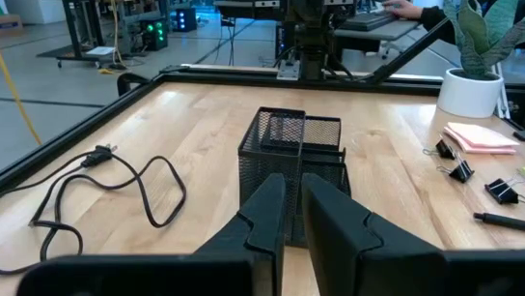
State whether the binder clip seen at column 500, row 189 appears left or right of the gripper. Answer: Right.
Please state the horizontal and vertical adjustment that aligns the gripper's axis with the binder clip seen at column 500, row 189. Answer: 0.277 m to the right / 0.139 m down.
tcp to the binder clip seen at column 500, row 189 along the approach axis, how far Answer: 0.230 m.
